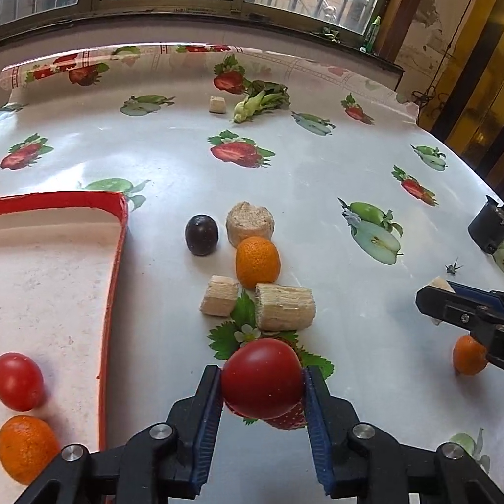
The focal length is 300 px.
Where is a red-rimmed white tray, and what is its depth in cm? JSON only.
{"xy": [21, 248], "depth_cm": 18.1}
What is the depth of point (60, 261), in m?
0.185
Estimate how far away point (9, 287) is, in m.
0.161
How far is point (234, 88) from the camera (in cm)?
44.6
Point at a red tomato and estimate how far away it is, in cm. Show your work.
Pixel: (261, 376)
Edge pixels: (221, 378), (302, 378)
Apparent span = 302 − 221 = 81 px
Physical span ≈ 3.1 cm
Depth = focal length × physical span ÷ apparent span = 300 × 3.1 ÷ 81 = 11.5 cm
